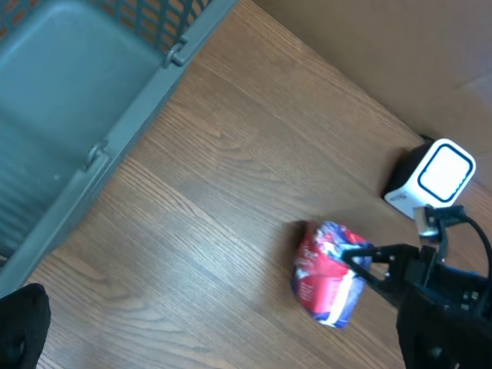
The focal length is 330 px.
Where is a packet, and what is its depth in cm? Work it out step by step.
Pixel: (329, 271)
Opposite edges: (314, 319), (345, 227)
Size in the image = √((345 − 314)² + (319 − 227)²) = 97 px
Actual size ≈ 13.4 cm
Distance from the camera = focal length × actual size ÷ size in the image = 330 × 13.4 ÷ 97 = 45.6 cm
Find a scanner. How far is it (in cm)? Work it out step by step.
Pixel: (437, 174)
Opposite edges: (402, 214), (455, 142)
Size in the image = √((455 − 402)² + (214 − 142)²) = 89 px
Actual size ≈ 14.7 cm
Distance from the camera = focal length × actual size ÷ size in the image = 330 × 14.7 ÷ 89 = 54.5 cm
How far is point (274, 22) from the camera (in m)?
0.623
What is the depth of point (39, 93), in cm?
48.6
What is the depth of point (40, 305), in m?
0.089
